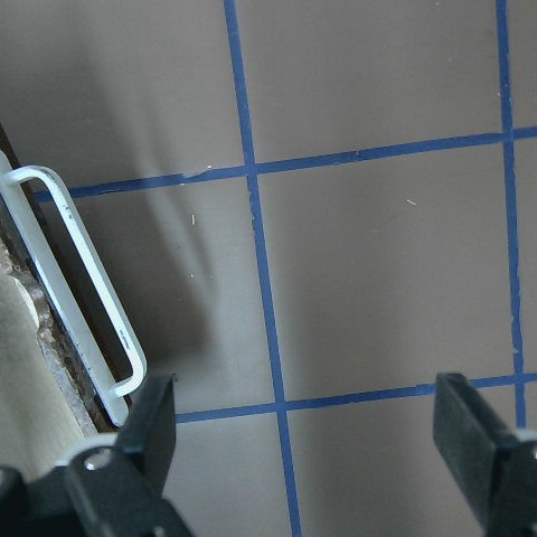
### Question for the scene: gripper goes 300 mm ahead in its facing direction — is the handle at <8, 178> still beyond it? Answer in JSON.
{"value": false}

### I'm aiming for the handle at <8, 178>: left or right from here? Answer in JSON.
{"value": "left"}

